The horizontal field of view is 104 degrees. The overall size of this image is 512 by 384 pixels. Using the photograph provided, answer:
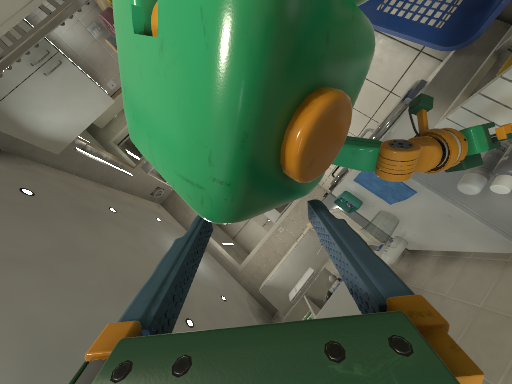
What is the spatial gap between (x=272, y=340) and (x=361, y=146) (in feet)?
1.096

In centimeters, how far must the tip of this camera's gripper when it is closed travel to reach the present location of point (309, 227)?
289.3

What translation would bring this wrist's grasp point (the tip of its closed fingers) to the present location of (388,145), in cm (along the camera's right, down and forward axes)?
(19.7, -9.0, 13.3)

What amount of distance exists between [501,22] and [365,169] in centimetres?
119.9

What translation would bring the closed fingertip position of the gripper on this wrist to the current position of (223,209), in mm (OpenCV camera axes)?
(-18, -11, -71)

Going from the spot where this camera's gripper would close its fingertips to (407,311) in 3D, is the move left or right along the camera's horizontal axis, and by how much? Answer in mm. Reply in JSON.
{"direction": "right", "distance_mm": 45}

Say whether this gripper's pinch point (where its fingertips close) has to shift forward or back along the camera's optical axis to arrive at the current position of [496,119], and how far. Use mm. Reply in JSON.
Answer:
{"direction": "forward", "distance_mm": 320}

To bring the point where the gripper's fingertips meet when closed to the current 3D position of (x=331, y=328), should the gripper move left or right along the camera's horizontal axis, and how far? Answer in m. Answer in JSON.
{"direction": "right", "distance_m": 0.017}

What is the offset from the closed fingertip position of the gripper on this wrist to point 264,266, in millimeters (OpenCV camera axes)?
(144, 1266, 3268)

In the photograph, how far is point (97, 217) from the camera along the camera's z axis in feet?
6.229

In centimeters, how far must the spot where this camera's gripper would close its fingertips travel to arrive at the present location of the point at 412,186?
81.5

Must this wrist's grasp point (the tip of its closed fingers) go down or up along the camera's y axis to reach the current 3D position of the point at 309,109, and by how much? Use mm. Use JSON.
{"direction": "up", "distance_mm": 54}

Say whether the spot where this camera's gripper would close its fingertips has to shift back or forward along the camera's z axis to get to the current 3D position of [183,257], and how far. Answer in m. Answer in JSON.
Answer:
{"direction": "back", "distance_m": 0.057}

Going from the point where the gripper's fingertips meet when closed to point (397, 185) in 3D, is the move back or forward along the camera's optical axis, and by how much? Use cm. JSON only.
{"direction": "forward", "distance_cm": 61.7}

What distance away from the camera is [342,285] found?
3.969 feet

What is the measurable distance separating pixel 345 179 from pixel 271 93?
1.086m

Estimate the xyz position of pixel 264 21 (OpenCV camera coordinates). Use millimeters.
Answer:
(3, -51, 60)

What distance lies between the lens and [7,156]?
167.1cm

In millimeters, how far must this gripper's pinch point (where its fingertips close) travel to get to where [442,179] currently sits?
848

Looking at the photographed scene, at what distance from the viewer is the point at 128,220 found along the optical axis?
91.65 inches
